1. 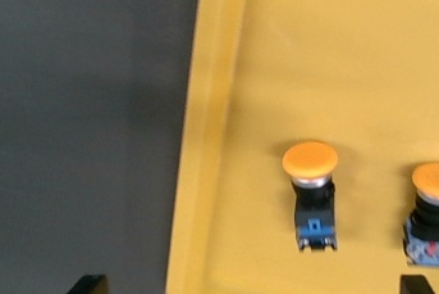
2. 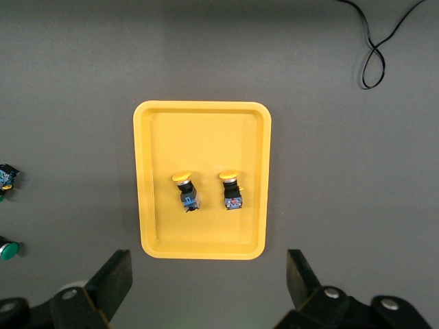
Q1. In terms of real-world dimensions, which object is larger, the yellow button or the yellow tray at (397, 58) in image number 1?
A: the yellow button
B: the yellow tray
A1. B: the yellow tray

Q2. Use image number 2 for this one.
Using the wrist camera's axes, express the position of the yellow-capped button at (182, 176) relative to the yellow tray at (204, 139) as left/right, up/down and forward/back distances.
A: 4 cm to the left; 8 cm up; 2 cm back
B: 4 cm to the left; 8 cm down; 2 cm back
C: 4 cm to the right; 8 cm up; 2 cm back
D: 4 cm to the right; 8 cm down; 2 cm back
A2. B: 4 cm to the left; 8 cm down; 2 cm back

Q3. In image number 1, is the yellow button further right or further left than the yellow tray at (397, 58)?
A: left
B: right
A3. A: left

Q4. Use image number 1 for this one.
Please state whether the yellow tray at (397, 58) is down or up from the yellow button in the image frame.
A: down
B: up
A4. B: up

